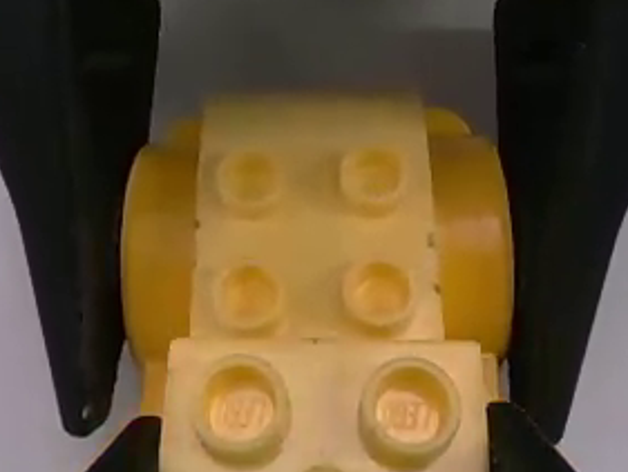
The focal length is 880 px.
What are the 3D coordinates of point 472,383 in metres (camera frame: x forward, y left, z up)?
(0.090, -0.016, -0.015)

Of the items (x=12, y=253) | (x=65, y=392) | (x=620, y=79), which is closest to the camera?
(x=620, y=79)

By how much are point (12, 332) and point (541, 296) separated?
0.089 meters

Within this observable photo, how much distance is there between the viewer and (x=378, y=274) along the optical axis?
105mm

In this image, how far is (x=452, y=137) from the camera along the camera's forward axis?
12.4 cm

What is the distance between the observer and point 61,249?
115mm

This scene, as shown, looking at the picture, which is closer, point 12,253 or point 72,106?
point 72,106

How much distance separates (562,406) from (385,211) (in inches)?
1.58

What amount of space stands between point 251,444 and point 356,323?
0.023 meters

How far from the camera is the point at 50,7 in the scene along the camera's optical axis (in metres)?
0.102

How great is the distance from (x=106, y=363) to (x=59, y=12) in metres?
0.051

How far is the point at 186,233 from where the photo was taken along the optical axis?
116mm

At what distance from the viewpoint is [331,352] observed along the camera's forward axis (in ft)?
0.296

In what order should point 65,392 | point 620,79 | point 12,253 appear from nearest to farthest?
point 620,79 < point 65,392 < point 12,253

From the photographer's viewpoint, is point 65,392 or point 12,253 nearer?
point 65,392

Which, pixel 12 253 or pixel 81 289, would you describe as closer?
pixel 81 289

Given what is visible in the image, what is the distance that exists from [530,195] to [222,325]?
47mm

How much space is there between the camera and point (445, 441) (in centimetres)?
8.5

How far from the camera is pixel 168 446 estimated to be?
88 mm

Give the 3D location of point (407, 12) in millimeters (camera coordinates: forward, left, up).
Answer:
(176, -19, 46)

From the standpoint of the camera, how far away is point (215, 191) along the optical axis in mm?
113

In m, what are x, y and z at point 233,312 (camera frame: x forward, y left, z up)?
(0.105, 0.009, -0.009)

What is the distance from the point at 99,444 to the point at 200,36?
0.080 metres
